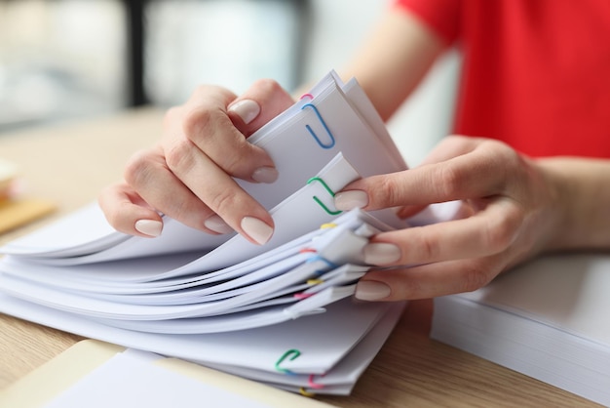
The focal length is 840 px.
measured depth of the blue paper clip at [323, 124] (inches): 14
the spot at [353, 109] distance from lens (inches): 14
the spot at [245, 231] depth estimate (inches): 13
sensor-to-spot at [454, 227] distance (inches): 14
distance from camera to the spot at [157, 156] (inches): 15
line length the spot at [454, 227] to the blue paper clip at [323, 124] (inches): 3
